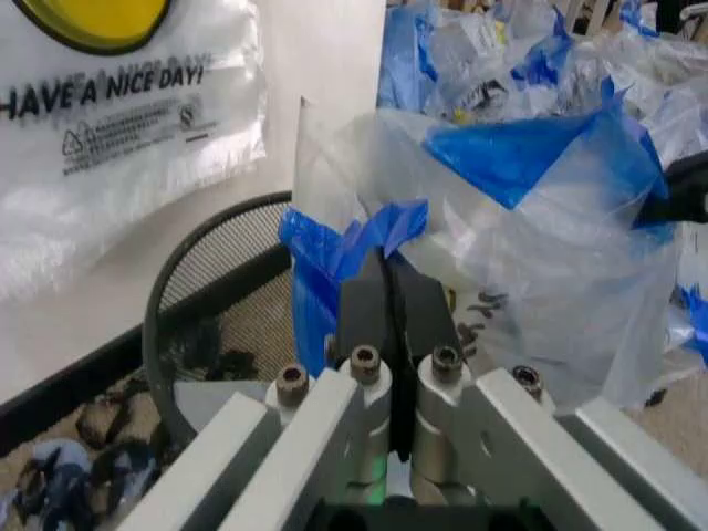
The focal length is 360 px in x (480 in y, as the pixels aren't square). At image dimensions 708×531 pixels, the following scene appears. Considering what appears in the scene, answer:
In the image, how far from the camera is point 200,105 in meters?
0.429

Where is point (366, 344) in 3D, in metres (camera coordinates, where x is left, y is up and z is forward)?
(-0.004, -0.015, 0.091)

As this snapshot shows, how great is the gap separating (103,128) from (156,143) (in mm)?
57

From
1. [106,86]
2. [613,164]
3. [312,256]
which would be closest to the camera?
[312,256]

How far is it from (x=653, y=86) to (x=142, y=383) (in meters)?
1.204

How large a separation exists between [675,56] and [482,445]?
3.936 ft

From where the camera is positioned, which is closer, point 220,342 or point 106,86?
point 106,86

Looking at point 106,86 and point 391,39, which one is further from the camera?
point 391,39

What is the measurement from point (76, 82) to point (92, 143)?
0.040 m

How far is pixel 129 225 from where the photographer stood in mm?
364

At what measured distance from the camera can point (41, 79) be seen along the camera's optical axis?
285 mm

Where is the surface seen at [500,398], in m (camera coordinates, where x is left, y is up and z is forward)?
(-0.029, -0.019, 0.069)

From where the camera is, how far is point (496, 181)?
21.6 centimetres

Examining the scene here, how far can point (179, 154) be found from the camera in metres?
0.415

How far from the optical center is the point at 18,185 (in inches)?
11.01

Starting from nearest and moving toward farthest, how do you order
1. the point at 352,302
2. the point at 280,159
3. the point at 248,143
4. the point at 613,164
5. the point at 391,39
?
1. the point at 352,302
2. the point at 613,164
3. the point at 248,143
4. the point at 280,159
5. the point at 391,39

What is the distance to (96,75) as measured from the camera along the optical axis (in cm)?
32.3

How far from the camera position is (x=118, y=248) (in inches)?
17.44

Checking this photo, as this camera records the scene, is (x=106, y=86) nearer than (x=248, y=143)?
Yes

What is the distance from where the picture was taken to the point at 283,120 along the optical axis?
0.582m

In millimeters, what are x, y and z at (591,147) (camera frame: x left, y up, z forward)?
(-136, 51, 202)

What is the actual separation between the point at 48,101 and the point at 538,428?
382 mm
